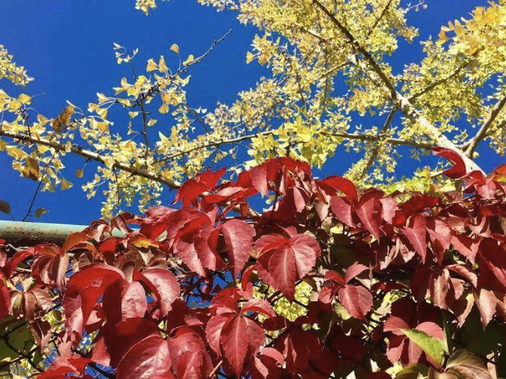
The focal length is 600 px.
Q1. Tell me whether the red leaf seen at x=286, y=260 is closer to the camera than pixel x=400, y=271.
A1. yes

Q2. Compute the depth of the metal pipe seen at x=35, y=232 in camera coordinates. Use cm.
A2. 115.5

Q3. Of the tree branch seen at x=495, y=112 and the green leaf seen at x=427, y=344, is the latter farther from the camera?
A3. no

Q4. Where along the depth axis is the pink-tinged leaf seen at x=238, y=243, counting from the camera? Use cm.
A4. 86.5

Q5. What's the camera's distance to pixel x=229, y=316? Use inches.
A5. 32.2

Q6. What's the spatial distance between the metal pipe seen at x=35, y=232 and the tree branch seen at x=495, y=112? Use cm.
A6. 219.8

